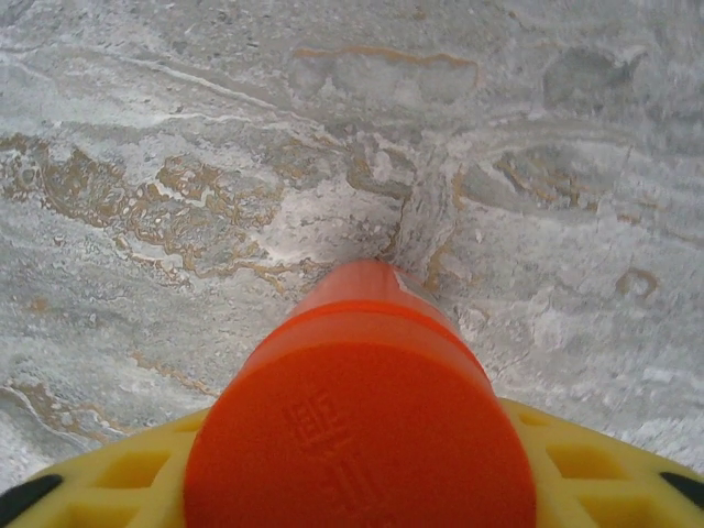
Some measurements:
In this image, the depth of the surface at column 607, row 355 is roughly 6.4 inches.
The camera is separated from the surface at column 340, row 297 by 3.4 inches.
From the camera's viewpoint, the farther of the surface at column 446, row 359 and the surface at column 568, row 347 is the surface at column 568, row 347.
